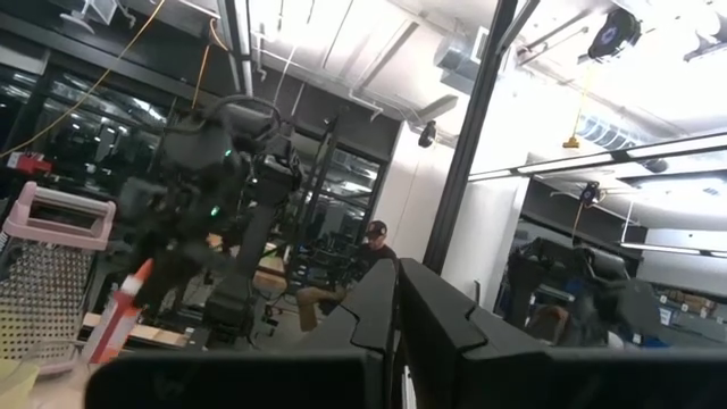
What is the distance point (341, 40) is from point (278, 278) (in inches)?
116.18

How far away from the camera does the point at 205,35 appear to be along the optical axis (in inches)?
165.71

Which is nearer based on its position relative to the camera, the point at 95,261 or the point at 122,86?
the point at 95,261

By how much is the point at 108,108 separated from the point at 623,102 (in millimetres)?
5037

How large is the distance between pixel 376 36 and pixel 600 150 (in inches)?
93.04

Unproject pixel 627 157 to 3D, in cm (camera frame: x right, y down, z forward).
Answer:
(193.1, -37.5, 268.6)

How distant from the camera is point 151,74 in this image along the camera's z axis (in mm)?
4056

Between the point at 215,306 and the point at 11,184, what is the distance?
4.26 meters

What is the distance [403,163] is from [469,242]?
1.37 metres

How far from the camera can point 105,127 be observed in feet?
12.85

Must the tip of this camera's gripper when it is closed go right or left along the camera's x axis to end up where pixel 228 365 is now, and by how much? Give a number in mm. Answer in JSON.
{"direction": "left", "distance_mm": 23}

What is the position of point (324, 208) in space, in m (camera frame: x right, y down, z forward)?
(-0.551, 0.004, 4.886)

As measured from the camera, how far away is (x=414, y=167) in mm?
5045

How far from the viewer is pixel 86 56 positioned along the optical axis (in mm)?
3818

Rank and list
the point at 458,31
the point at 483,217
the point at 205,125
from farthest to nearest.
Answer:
the point at 483,217 → the point at 458,31 → the point at 205,125

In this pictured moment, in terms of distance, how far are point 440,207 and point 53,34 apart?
15.742 feet

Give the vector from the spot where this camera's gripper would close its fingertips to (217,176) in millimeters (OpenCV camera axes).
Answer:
(-182, -56, 316)

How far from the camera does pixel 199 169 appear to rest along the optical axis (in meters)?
0.40

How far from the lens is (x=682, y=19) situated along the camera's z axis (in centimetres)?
212.0

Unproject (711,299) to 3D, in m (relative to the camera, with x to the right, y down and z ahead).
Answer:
(4.300, 1.134, 4.525)

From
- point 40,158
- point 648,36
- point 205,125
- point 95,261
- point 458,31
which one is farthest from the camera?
point 40,158

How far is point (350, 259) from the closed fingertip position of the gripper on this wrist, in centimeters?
224.7

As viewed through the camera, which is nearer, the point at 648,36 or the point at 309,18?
the point at 648,36

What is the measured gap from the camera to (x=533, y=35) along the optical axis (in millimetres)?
2872

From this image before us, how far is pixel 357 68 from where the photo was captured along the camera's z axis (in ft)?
14.39

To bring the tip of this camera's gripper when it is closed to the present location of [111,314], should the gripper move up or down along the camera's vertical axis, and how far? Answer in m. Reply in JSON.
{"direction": "down", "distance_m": 0.102}

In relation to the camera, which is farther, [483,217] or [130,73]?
[483,217]
